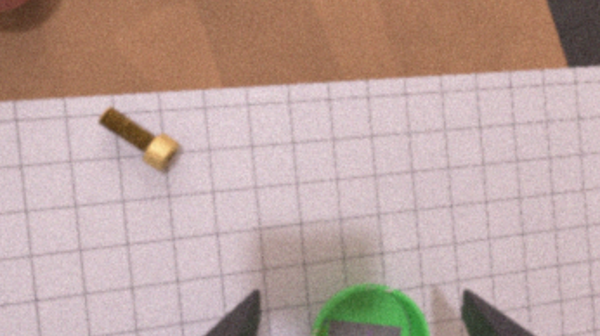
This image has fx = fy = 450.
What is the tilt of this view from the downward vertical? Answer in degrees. 7 degrees
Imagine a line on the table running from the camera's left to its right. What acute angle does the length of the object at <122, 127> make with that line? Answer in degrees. 35 degrees
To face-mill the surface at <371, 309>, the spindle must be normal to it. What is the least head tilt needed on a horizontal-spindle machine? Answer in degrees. 90 degrees
